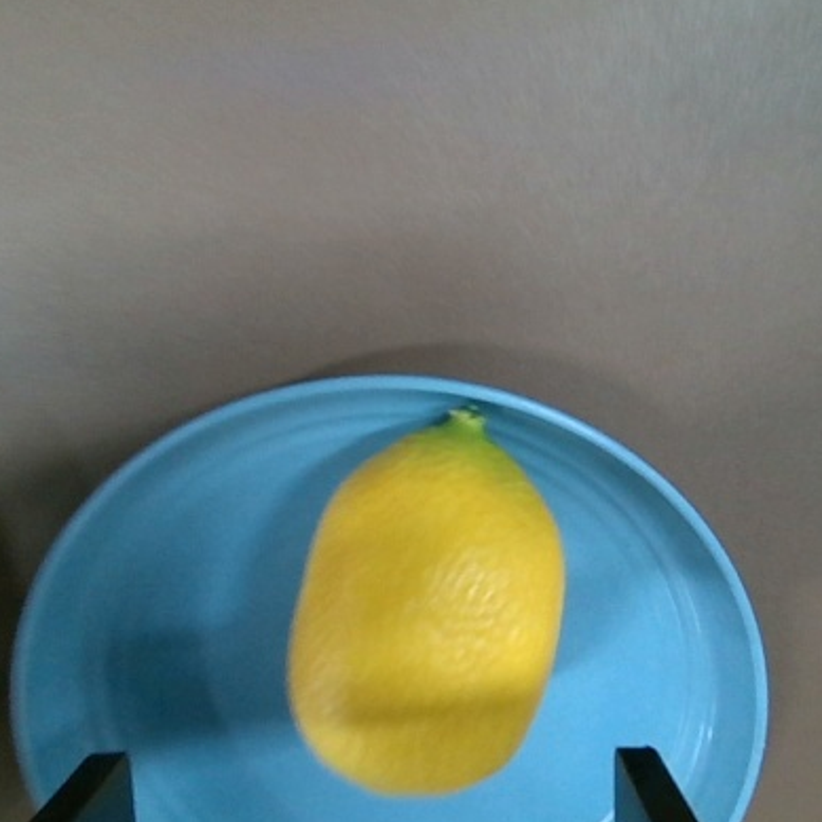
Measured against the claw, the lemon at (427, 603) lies right.
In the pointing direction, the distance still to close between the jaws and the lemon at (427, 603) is 0.5 cm.
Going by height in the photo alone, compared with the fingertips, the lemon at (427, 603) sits higher.
